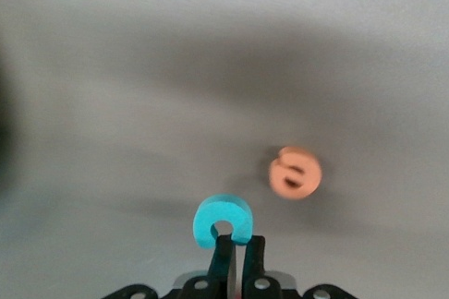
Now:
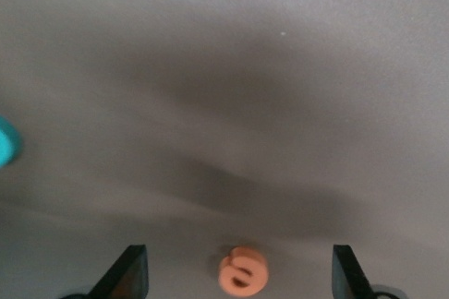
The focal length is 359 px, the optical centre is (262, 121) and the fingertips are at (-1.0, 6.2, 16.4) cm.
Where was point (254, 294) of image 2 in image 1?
[310, 197]
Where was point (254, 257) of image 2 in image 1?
[304, 154]
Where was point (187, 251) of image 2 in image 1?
[234, 157]
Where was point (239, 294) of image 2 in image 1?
[295, 196]
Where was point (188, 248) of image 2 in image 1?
[235, 154]
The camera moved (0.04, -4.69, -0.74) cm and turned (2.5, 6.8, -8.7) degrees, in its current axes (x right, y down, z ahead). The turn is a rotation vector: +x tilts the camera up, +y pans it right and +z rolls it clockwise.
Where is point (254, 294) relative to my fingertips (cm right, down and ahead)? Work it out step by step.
Same point in image 1: (310, 197)
Lens distortion: small
Corrected for the turn = (310, 197) rotated by (-2.5, -6.8, 8.7) degrees = (254, 216)
Disparity in y = 216 - 294 = -78 px
Pixels from centre = 216 - 121 = 95 px
Depth = (focal length * move down - pixels from centre * move ahead) / disparity = (359 * (-4.69) - 95 * (-0.74)) / (-78) = (-1683.71 - (-70.3)) / (-78) = -1613.41 / (-78) = 20.7 cm
Right of the camera = (x - centre x) * depth / focal length = (254 - 262) * 20.7 / 359 = -0.5 cm
Down from the camera = (y - centre y) * depth / focal length = (294 - 121) * 20.7 / 359 = 10.0 cm
From the fingertips = (right, down, depth) - fingertips = (-0.5, 10.0, 20.7) - (-1.0, 6.2, 16.4) = (0.5, 3.8, 4.3) cm
Would the fingertips close on that exact spot? no
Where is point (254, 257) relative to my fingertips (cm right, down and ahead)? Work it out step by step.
Same point in image 1: (304, 154)
Lens distortion: small
Corrected for the turn = (304, 154) rotated by (-2.5, -6.8, 8.7) degrees = (255, 172)
Disparity in y = 172 - 257 = -85 px
Pixels from centre = 172 - 121 = 51 px
Depth = (focal length * move down - pixels from centre * move ahead) / disparity = (359 * (-4.69) - 51 * (-0.74)) / (-85) = (-1683.71 - (-37.74)) / (-85) = -1645.97 / (-85) = 19.4 cm
Right of the camera = (x - centre x) * depth / focal length = (254 - 262) * 19.4 / 359 = -0.4 cm
Down from the camera = (y - centre y) * depth / focal length = (257 - 121) * 19.4 / 359 = 7.3 cm
From the fingertips = (right, down, depth) - fingertips = (-0.4, 7.3, 19.4) - (-1.0, 6.2, 16.4) = (0.6, 1.1, 3.0) cm
Would the fingertips close on that exact spot? no
